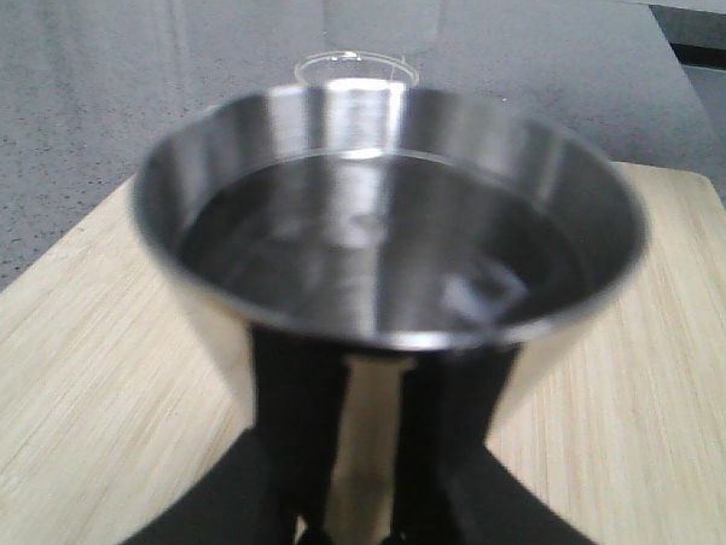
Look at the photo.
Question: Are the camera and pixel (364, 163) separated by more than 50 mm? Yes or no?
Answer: Yes

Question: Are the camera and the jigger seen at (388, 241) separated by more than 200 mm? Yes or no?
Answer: No

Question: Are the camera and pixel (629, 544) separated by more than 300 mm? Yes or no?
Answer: No

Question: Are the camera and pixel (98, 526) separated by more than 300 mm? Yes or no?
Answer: No

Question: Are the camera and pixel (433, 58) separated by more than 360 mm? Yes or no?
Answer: Yes

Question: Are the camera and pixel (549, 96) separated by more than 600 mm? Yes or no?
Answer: No

